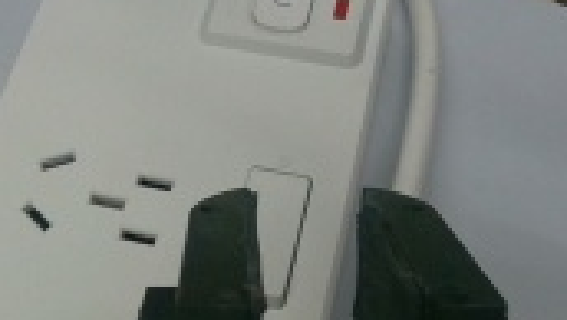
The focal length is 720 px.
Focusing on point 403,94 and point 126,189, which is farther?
point 403,94

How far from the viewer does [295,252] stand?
0.485ft

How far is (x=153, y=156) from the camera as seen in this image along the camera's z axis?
0.158 metres

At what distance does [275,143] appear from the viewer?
0.159 meters

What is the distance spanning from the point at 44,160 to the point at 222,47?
0.159 ft

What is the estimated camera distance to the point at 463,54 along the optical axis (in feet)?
0.645

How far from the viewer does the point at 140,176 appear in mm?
156

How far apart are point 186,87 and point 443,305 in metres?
0.104

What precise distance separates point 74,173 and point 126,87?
2.4 cm

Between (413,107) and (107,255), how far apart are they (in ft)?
0.272

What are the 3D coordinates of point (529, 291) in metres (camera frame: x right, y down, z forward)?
(0.057, 0.031, 0.168)

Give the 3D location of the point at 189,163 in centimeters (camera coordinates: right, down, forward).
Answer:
(-2.1, 0.1, 15.7)

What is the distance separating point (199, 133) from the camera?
16.0cm

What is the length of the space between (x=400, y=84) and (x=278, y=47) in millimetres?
38

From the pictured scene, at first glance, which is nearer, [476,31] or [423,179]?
[423,179]

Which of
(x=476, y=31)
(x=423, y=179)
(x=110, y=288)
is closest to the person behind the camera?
(x=110, y=288)

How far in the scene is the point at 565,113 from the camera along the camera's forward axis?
188mm

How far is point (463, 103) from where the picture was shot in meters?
0.190

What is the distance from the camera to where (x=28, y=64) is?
0.554ft

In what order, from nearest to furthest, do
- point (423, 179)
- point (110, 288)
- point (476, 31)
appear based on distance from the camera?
point (110, 288) < point (423, 179) < point (476, 31)

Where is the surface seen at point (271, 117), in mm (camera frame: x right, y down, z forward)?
(-3, -9, 162)

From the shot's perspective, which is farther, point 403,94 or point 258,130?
point 403,94

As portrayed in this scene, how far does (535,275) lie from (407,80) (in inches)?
2.30
